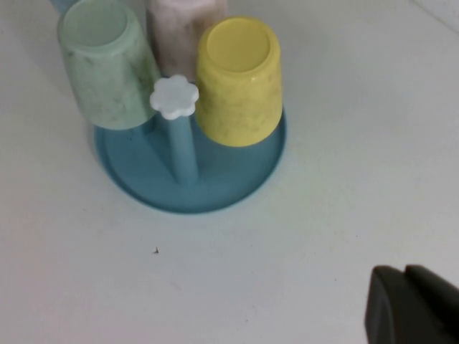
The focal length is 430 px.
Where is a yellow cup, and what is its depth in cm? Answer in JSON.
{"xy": [238, 72], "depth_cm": 29.1}
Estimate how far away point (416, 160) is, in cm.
43.6
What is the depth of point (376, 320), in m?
0.110
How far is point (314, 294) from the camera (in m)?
0.386
